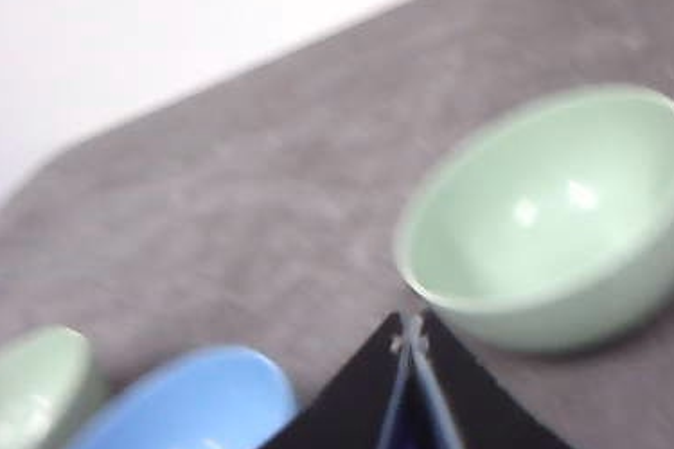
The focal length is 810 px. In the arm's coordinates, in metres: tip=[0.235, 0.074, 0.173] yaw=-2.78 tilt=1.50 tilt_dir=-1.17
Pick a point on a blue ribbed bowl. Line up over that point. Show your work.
Blue ribbed bowl: pixel (175, 421)
Spot straight below the gripper: below the picture
Gap right in the picture ≈ -0.182 m
Gap up in the picture ≈ 0.183 m
Picture right, in the arm's axes = (cos(yaw), sin(yaw)) = (cos(-2.78), sin(-2.78)) = (-0.935, -0.354)
Picture up, in the arm's axes = (-sin(yaw), cos(yaw)) = (0.354, -0.935)
Move = gap right × picture right + gap up × picture up = -0.182 × (-0.935, -0.354) + 0.183 × (0.354, -0.935) = (0.235, -0.107) m
New position = tip + move = (0.235, 0.074) + (0.235, -0.107) = (0.470, -0.033) m
Length of the move = √(0.235² + (-0.107)²) = 0.258 m
Lined up already (within 0.02 m)? 0.258 ≥ 0.02, so no
